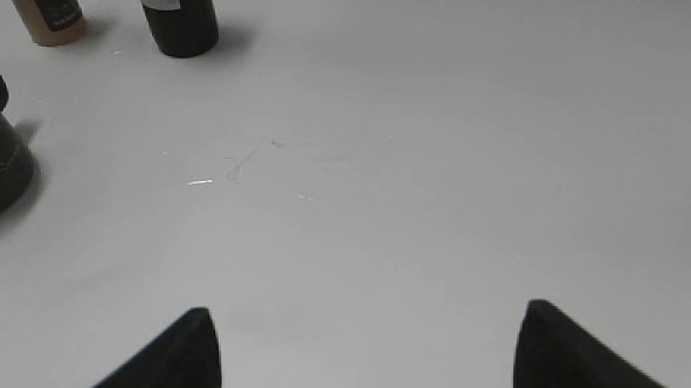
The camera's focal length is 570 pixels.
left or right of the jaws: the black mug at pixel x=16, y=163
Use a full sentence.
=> The black mug at pixel x=16, y=163 lies to the gripper's left.
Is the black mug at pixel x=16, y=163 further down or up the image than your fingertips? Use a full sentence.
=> In the image, the black mug at pixel x=16, y=163 appears further up.
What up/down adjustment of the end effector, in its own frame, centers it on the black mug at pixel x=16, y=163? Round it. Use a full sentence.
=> The up/down offset of the black mug at pixel x=16, y=163 from the tool axis, in the tool frame, is 0.06 m down.
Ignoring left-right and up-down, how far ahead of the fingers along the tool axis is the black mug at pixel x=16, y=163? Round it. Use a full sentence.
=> The black mug at pixel x=16, y=163 lies ahead of the gripper tips, along the gripper axis, by 0.30 m.
